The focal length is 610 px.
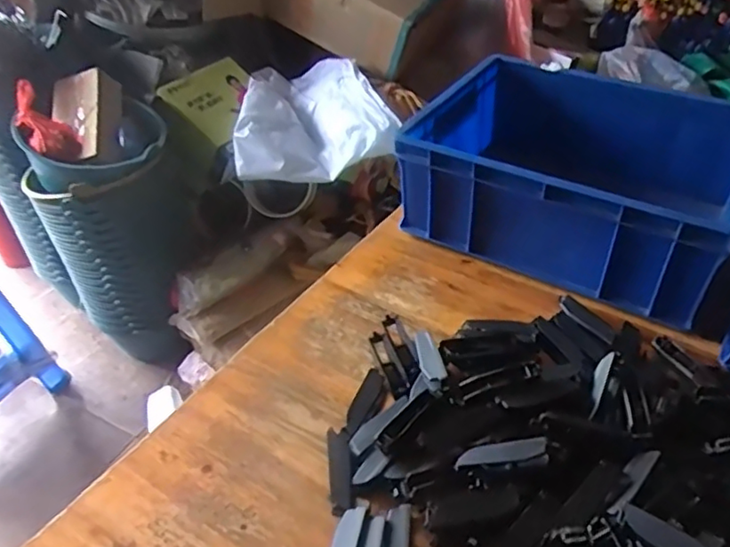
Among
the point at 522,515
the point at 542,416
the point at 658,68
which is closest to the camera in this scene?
the point at 522,515

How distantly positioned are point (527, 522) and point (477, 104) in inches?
20.65

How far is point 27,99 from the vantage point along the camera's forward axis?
1188mm

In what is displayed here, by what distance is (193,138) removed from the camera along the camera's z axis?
134.6 centimetres

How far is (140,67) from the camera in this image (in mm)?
1380

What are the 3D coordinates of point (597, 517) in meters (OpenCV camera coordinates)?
(0.158, 0.166, 0.411)

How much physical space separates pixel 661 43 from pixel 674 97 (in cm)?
118.8

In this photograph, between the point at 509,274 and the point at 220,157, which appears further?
the point at 220,157

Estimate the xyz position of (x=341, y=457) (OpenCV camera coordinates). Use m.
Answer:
(-0.018, 0.143, 0.471)

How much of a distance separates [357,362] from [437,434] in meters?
0.120

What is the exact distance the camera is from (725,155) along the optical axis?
26.79 inches

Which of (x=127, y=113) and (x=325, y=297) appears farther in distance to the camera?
(x=127, y=113)

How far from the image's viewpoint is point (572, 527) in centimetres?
40.6

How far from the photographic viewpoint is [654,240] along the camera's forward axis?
535mm

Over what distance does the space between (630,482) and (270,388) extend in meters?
0.303

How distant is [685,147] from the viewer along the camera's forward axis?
71.5cm

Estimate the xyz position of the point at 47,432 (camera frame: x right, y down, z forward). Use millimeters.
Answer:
(-706, 355, 1368)

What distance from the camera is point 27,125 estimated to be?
116.2 centimetres

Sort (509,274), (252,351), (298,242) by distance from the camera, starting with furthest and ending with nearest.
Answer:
(298,242), (509,274), (252,351)

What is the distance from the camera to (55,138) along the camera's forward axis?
3.897ft

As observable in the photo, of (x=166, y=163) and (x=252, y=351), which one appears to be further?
(x=166, y=163)

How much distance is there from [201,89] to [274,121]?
0.183 metres

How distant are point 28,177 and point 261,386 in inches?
37.44
